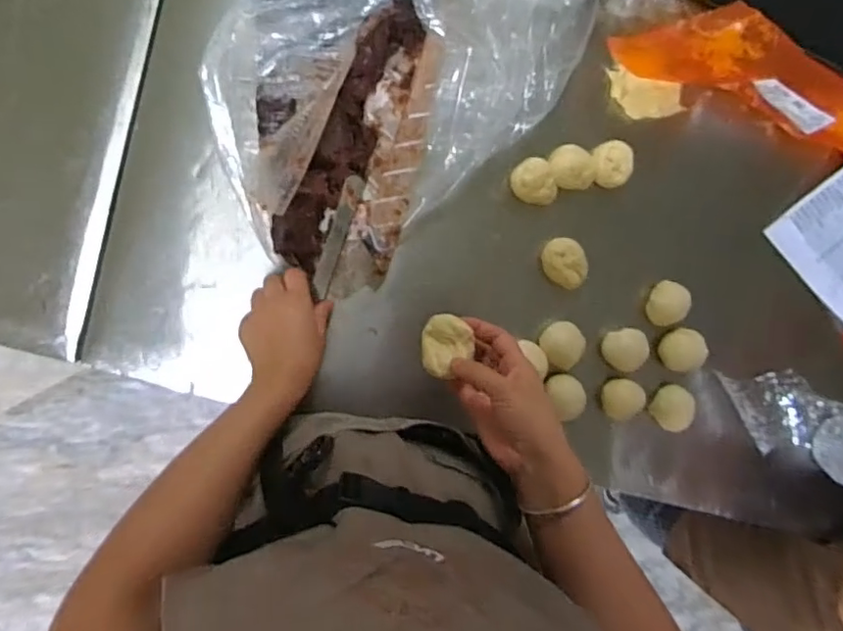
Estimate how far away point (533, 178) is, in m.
0.65
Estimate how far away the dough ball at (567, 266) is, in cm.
69.7
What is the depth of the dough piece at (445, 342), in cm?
53.9
